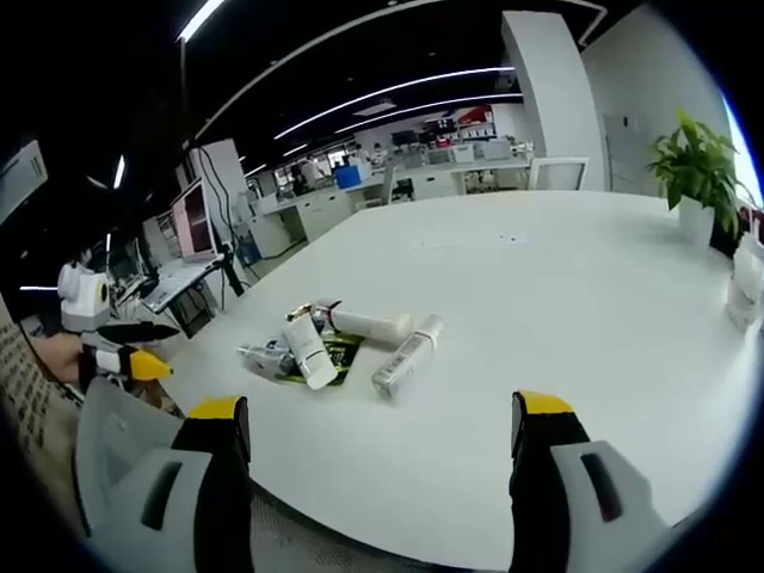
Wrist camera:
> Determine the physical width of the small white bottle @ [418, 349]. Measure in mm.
approximately 35mm
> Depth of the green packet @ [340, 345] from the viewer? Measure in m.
approximately 0.366m
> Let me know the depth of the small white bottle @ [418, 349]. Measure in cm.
approximately 28.5cm
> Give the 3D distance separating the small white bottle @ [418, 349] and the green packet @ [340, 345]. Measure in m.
approximately 0.132m
